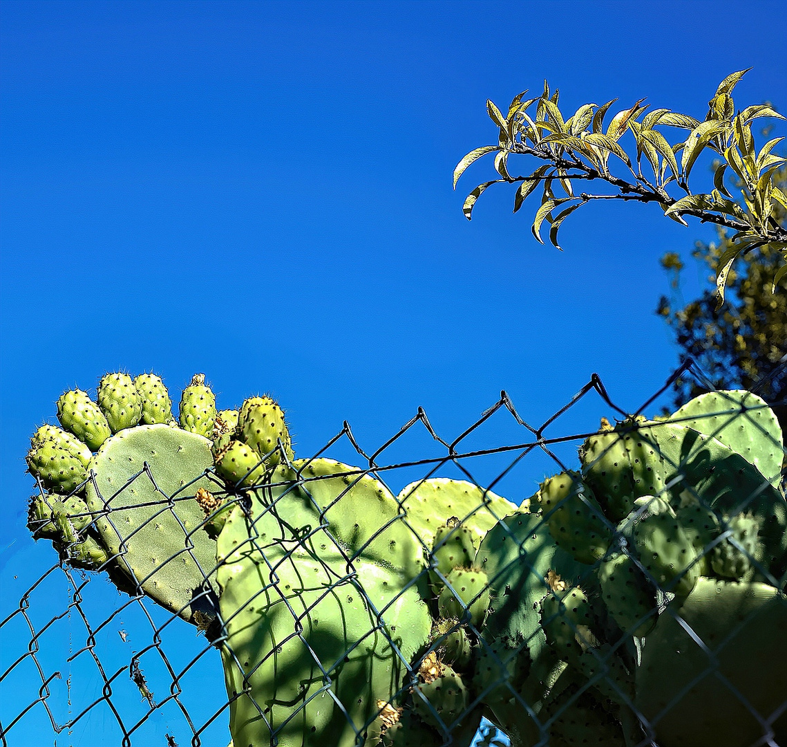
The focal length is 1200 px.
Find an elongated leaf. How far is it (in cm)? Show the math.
Pixel: (698, 143)
Endpoints: (683, 175), (713, 122)
Size in pixels = √((713 - 683)² + (175 - 122)²) = 61 px
Physical size ≈ 6.2 cm
Distance from the camera = focal length · physical size / size in pixels = 1200 · 6.2 / 61 = 122.0 cm
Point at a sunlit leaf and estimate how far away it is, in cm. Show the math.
Pixel: (560, 220)
Endpoints: (550, 241), (582, 200)
Size in pixels = √((582 - 550)² + (241 - 200)²) = 52 px
Physical size ≈ 5.7 cm
Distance from the camera = focal length · physical size / size in pixels = 1200 · 5.7 / 52 = 131.5 cm
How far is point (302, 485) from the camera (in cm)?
123.3
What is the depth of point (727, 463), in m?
1.081
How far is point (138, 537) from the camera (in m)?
1.799
